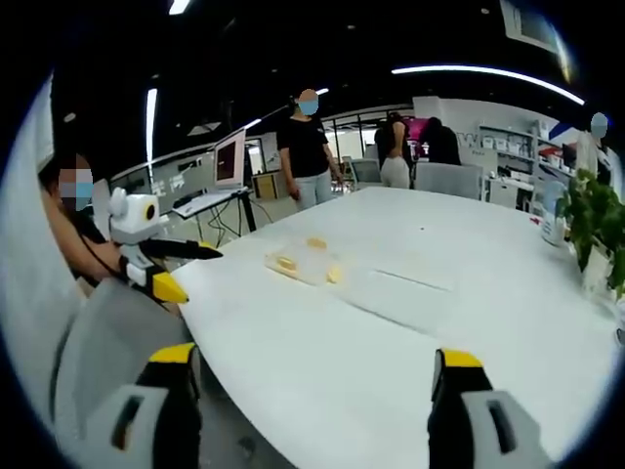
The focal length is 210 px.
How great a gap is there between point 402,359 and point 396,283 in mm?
157

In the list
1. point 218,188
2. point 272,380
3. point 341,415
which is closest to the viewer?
point 341,415

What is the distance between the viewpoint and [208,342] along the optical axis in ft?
0.886

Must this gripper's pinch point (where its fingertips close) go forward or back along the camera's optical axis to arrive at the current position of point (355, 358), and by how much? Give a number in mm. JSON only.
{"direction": "forward", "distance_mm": 98}

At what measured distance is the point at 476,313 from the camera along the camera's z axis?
0.234 meters

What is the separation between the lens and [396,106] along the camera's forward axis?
3764 millimetres

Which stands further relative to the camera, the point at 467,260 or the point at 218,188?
the point at 218,188

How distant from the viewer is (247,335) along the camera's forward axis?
28.2 centimetres

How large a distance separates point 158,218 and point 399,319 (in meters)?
0.394

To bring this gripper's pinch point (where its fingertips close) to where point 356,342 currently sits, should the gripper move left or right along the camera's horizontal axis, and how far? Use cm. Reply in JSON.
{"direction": "right", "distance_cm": 4.6}

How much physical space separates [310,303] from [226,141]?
82.1 cm

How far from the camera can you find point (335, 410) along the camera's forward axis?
0.544ft

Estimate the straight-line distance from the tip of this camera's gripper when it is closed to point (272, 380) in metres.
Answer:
0.144

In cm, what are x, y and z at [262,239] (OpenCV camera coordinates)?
(-16.1, -3.3, 63.1)

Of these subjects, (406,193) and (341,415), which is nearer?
(341,415)

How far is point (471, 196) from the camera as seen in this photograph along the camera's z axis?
3.161 feet

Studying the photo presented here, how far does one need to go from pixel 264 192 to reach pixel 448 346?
5.227m

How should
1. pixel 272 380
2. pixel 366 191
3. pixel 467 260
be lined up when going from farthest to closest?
pixel 366 191 → pixel 467 260 → pixel 272 380

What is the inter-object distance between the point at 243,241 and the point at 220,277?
217mm

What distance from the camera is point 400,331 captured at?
0.813 feet

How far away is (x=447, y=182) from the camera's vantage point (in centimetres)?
104.3

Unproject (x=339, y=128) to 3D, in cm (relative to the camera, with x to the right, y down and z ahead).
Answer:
(68.8, -326.7, 476.6)

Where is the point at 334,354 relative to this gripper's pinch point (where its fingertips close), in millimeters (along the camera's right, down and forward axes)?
(15, 76, 109)

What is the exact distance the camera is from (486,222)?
0.517 metres

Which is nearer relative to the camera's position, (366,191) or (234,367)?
(234,367)

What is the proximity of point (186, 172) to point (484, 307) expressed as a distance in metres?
6.062

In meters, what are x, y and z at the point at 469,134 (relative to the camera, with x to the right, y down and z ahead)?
(3.259, -2.437, 2.844)
